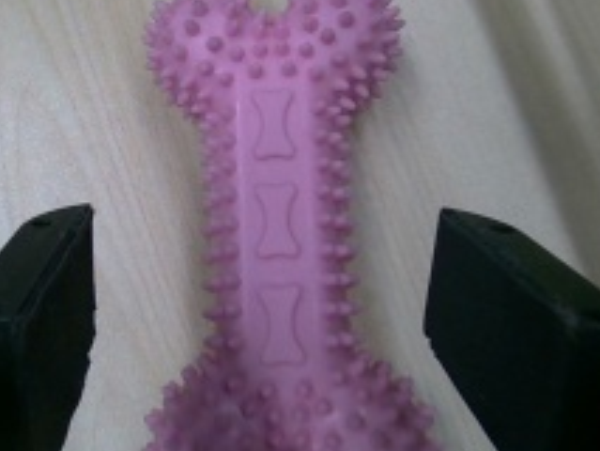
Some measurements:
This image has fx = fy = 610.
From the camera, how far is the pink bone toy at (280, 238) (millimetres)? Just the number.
125
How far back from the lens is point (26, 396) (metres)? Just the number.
0.066
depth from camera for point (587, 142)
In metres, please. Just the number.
0.161
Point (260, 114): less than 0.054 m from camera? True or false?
False
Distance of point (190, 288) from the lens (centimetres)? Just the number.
14.9
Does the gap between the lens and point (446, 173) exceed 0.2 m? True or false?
False
